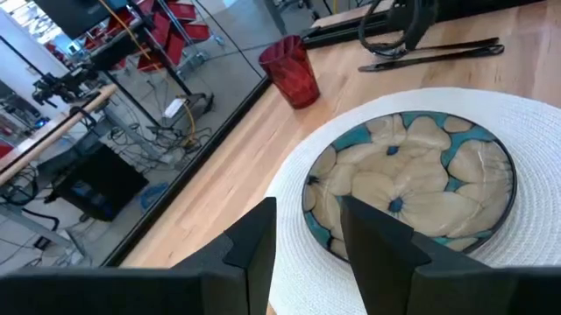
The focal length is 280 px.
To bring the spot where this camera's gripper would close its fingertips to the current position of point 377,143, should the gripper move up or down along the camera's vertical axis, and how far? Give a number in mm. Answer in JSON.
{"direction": "up", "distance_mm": 42}

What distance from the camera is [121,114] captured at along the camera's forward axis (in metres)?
2.837

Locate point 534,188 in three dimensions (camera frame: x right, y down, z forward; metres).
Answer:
(0.230, 0.025, 0.257)

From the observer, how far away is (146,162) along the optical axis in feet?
9.453

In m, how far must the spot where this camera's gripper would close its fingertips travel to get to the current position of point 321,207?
0.237

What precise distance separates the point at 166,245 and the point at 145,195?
7.419 ft

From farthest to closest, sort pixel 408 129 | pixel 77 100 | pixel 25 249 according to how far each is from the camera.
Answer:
pixel 25 249 > pixel 77 100 > pixel 408 129

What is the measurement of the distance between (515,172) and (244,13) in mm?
4557

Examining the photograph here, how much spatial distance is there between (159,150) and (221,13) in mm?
2440

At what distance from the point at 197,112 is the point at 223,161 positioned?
284.2 cm

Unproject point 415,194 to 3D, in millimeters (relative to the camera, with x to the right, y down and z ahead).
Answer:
(142, 36, 301)

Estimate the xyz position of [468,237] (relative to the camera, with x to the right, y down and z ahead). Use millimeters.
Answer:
(159, 66, 240)

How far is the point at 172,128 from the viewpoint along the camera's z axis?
10.367ft

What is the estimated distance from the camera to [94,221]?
255.1 cm

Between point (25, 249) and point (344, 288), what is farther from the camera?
point (25, 249)

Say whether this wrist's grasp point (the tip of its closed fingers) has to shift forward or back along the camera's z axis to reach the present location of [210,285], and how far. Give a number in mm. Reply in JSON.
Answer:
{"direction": "back", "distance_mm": 71}

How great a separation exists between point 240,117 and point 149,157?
2.581 meters

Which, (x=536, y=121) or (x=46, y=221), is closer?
(x=536, y=121)

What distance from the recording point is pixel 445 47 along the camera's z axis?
0.469m

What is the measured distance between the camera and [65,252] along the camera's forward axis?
235.3 centimetres

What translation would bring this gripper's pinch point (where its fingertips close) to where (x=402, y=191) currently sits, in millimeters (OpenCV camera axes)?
(122, 14, 203)

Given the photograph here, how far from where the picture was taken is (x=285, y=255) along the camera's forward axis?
0.336 metres

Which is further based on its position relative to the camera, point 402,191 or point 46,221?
point 46,221

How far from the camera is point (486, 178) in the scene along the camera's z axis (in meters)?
0.269

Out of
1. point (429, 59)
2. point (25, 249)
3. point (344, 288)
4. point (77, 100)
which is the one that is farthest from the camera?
point (25, 249)

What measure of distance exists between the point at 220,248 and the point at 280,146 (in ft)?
1.424

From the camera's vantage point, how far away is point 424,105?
0.394 metres
